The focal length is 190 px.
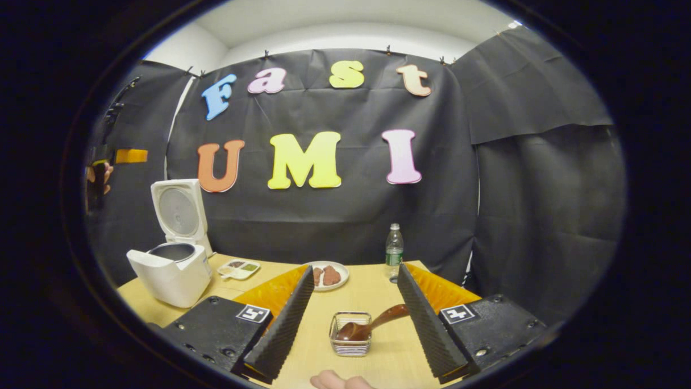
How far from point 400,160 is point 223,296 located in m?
0.958

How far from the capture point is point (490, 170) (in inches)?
26.70

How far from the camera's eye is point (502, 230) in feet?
1.965

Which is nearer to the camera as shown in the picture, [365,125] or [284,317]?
[284,317]

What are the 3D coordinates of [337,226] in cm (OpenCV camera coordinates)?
(-3.6, 16.7, 82.3)

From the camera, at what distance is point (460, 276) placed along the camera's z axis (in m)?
0.814

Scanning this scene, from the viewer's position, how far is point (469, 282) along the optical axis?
76.2cm

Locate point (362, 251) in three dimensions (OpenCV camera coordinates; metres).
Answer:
(0.078, 0.306, 0.828)

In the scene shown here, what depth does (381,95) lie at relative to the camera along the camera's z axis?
82.5 centimetres

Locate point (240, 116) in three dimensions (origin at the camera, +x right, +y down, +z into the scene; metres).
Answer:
(-0.589, -0.489, 0.796)

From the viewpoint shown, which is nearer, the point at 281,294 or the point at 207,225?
the point at 281,294

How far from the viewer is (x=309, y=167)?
0.836 metres

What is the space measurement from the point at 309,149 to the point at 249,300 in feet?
2.719

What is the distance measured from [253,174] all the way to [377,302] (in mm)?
812

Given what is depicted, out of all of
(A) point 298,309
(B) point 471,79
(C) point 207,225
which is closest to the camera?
(A) point 298,309

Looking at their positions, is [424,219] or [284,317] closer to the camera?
[284,317]

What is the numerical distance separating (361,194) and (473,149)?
2.242 feet

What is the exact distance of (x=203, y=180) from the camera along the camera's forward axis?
0.754 m

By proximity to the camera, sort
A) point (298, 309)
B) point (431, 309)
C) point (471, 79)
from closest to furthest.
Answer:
point (431, 309)
point (298, 309)
point (471, 79)

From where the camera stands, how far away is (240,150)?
808mm

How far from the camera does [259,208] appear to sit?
0.809m

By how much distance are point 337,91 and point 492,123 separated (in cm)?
83.3

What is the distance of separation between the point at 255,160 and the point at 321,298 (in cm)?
75.1
